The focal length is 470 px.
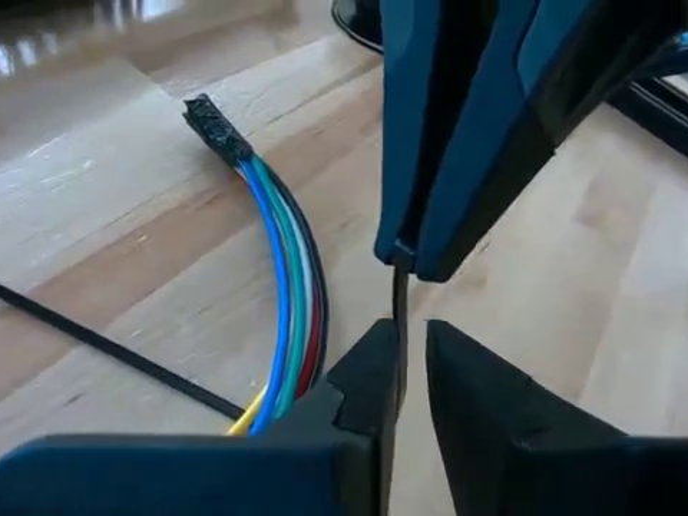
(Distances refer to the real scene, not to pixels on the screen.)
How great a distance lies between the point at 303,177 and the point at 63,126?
0.12m

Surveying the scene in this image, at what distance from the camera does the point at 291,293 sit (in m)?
0.20

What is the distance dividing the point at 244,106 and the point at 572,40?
0.23 meters

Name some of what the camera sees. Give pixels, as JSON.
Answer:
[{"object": "cables", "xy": [285, 287]}, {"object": "upright ziptie strip", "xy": [399, 310]}]

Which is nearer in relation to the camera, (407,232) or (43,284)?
(407,232)

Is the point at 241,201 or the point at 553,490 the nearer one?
the point at 553,490

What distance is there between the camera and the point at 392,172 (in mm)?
91

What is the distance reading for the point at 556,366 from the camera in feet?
0.75

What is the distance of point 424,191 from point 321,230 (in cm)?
15.0

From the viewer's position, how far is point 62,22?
0.27 meters

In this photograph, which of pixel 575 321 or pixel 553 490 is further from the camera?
pixel 575 321

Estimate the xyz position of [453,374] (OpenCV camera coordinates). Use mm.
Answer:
(19, 20, 80)

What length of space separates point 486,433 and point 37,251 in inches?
7.49

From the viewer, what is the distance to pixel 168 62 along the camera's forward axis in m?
0.28

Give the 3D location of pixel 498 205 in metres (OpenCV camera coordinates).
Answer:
(0.030, -0.010, 0.088)

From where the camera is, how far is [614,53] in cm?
8.7

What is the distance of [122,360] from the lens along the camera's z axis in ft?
0.57

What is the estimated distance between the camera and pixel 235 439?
0.120 ft
